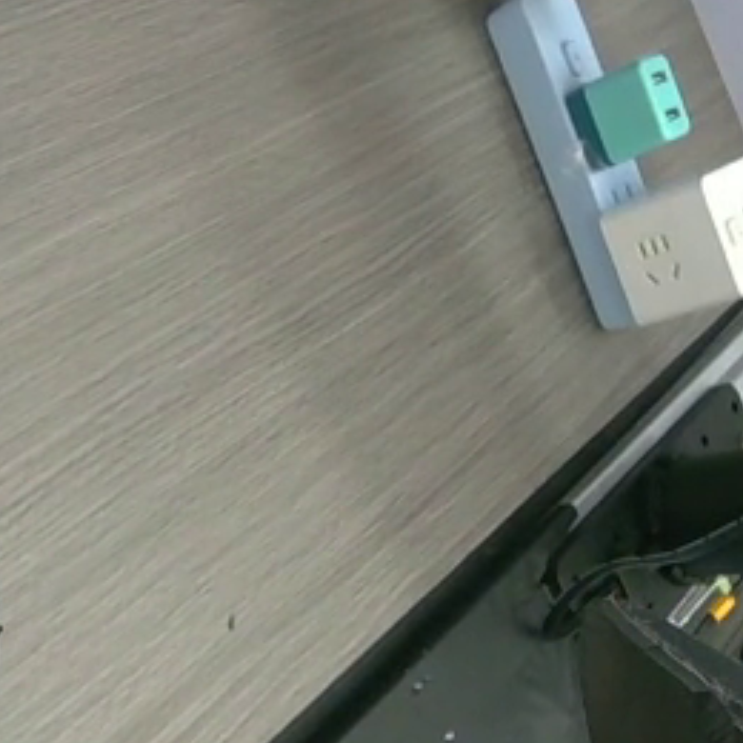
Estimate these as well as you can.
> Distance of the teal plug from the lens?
around 0.544 m
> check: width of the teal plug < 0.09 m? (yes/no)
yes
